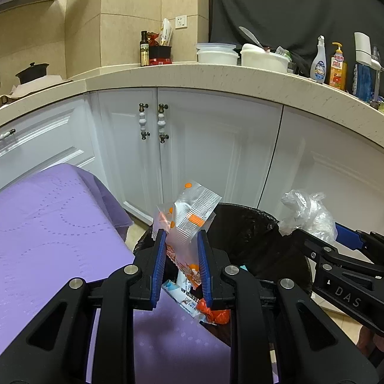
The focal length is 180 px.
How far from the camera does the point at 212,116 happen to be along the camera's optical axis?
0.414m

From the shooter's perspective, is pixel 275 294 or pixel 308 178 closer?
pixel 275 294

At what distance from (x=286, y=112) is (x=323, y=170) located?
0.147 meters

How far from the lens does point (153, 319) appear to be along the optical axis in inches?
4.64

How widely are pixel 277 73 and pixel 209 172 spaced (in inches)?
12.71

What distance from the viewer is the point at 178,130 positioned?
19.38 inches

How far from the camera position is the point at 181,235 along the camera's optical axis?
0.123 metres

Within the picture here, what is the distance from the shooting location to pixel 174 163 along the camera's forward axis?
1.860ft

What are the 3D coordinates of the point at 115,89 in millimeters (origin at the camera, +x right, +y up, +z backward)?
(-267, 361, -527)

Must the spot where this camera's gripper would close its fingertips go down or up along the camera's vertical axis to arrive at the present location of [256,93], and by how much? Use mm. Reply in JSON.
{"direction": "up", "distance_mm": 226}

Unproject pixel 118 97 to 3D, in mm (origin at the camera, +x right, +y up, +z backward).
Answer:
(-254, 335, -541)

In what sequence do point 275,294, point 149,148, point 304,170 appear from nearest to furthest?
point 275,294, point 304,170, point 149,148

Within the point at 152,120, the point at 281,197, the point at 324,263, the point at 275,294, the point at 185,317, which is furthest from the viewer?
the point at 152,120

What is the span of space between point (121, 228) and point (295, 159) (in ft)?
1.704

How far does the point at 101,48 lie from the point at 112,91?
1.191ft

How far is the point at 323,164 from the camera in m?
0.315

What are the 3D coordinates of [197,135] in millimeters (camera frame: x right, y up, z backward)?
(15, 150, -470)

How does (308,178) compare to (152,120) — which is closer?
(308,178)

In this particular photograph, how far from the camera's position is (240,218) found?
13.56 inches

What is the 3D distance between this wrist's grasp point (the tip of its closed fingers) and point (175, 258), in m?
0.016

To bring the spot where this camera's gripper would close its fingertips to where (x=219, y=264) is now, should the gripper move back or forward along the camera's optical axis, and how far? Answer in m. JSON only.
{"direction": "back", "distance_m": 0.043}

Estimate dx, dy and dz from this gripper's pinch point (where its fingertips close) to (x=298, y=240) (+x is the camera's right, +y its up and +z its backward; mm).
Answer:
(103, -9, -9)

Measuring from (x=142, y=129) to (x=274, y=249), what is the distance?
1.564ft

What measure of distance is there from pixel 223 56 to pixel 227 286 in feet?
2.545

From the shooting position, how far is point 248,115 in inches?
14.33

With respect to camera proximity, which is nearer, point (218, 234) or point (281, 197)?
point (218, 234)

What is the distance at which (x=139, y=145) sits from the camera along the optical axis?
0.610 metres
